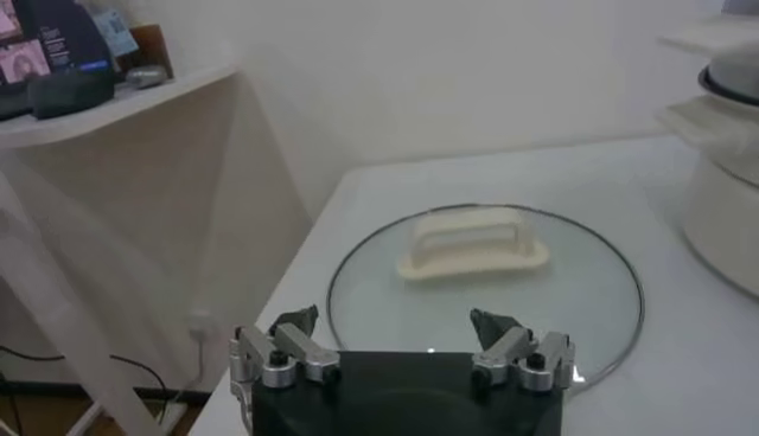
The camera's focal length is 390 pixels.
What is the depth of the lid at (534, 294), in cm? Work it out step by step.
True size ≈ 28.8 cm
Edge pixels: (342, 262), (643, 313)
Apparent size = √((643 − 342)² + (313 − 262)²) = 305 px
Depth = focal length × true size ÷ apparent size = 390 × 28.8 ÷ 305 = 36.8 cm
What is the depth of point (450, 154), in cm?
65.9
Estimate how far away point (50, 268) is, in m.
0.96
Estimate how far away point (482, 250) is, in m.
0.36
